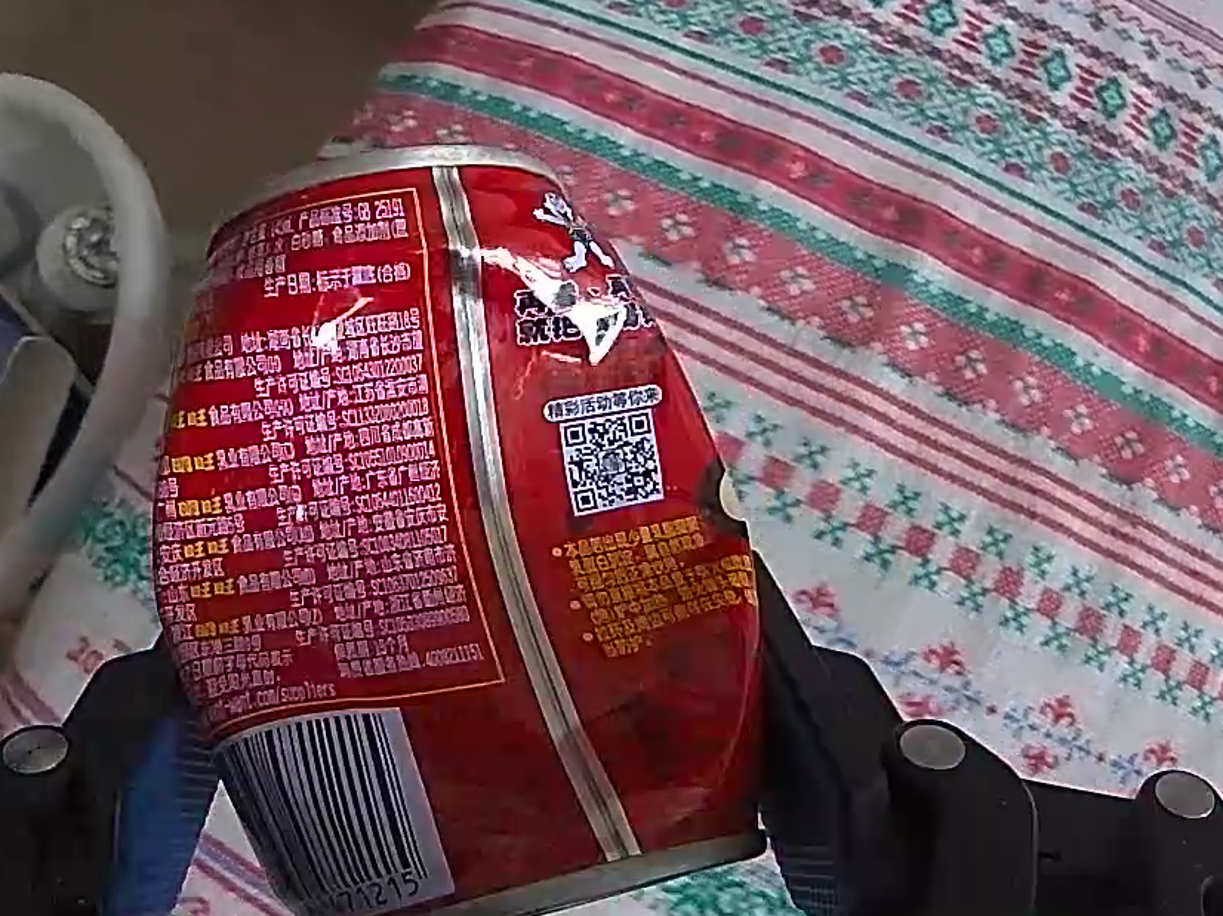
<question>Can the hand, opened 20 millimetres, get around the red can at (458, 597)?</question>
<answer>no</answer>
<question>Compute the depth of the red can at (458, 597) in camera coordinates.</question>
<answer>8.3 centimetres</answer>
